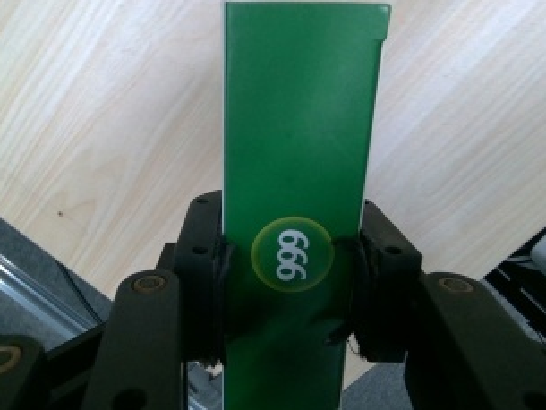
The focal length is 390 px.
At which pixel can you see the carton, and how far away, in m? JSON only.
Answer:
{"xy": [299, 140], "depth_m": 0.079}

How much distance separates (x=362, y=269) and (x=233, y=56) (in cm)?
5.0

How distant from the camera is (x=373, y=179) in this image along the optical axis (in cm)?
25.4

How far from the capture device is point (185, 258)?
0.075 metres

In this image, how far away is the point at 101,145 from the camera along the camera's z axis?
25.2 cm

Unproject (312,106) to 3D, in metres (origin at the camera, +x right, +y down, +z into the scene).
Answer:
(0.008, -0.019, 0.077)

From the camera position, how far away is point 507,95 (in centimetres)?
23.5

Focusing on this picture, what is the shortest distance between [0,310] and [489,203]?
126.1 cm

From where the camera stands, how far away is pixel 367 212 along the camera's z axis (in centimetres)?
9.7

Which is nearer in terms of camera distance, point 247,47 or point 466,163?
point 247,47

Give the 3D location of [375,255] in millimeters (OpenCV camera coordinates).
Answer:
(21, 10, 81)

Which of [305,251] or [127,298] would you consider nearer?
[127,298]

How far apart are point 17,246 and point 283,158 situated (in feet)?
3.755

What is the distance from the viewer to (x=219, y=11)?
0.737ft

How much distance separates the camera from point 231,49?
73 millimetres

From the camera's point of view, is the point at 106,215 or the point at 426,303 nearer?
the point at 426,303

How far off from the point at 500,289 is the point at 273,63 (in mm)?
566

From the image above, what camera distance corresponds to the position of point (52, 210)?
268 mm
